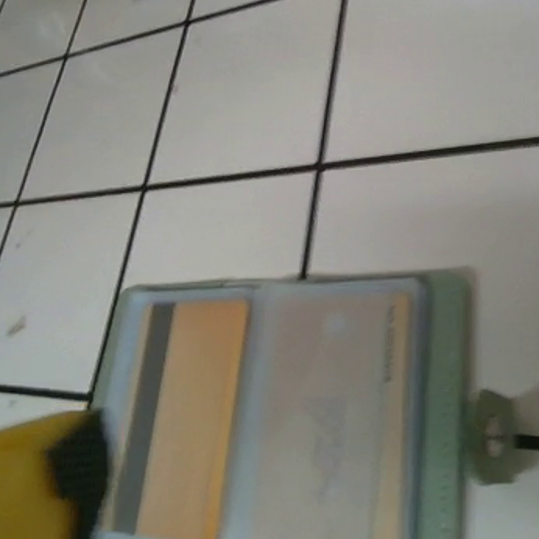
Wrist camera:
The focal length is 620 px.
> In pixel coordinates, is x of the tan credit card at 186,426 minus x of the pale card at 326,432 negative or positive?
Negative.
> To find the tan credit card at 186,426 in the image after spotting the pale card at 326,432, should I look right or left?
Left.
